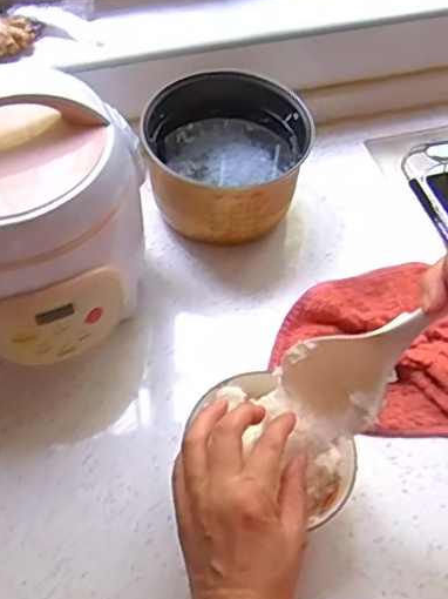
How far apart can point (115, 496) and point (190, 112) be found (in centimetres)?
40.9

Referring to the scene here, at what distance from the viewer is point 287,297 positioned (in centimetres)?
67.0

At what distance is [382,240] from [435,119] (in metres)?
0.218

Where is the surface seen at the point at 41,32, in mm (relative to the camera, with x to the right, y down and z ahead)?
(-194, -284, 677)

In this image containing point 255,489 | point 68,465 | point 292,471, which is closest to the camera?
point 255,489

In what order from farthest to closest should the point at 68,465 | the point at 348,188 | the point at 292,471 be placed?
the point at 348,188 > the point at 68,465 > the point at 292,471

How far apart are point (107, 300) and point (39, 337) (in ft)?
0.203

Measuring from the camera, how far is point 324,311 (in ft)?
2.081

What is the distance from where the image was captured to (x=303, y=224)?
0.720 m

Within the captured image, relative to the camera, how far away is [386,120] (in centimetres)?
82.3

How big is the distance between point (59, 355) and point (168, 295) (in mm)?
142

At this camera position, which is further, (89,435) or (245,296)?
(245,296)

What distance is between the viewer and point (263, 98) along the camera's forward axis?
69.2 cm

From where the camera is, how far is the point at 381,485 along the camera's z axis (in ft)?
1.863

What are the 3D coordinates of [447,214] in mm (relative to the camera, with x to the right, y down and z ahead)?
(244, -94, 740)

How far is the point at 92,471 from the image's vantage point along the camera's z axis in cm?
55.1

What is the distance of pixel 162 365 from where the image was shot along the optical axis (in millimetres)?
606

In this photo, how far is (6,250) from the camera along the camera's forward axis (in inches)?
19.61

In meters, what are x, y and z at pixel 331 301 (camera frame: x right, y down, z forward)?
(0.101, 0.001, 0.638)

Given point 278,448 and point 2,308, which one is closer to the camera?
point 278,448

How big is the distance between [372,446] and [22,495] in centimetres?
29.4

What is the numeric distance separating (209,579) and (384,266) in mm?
400

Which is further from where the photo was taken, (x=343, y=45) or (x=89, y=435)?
(x=343, y=45)
